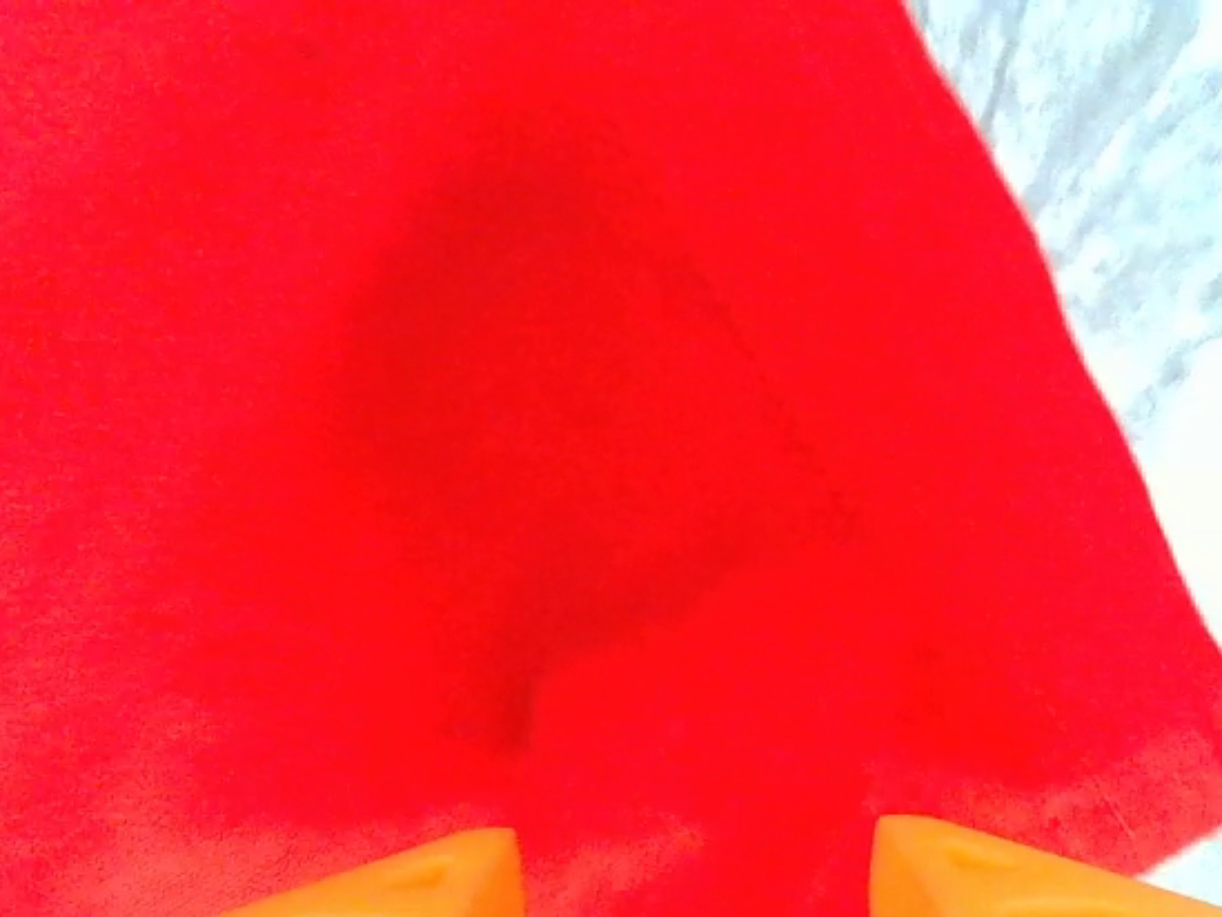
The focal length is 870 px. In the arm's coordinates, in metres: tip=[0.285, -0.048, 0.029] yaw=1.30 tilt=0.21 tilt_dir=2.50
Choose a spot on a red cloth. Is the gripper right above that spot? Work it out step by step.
Red cloth: at (553, 421)
Going straight down, the gripper lands at: (682, 770)
Gap right in the picture ≈ -0.014 m
Gap up in the picture ≈ 0.046 m
Picture right, in the arm's axes = (cos(yaw), sin(yaw)) = (cos(1.30), sin(1.30)) = (0.267, 0.964)
Picture up, in the arm's axes = (-sin(yaw), cos(yaw)) = (-0.964, 0.267)
Move = gap right × picture right + gap up × picture up = -0.014 × (0.267, 0.964) + 0.046 × (-0.964, 0.267) = (-0.048, -0.001) m
Target = tip + move = (0.285, -0.048) + (-0.048, -0.001) = (0.237, -0.049) m
Distance to move = √((-0.048)² + (-0.001)²) = 0.048 m
Lined up (within 0.02 m)? 0.048 ≥ 0.02, so no
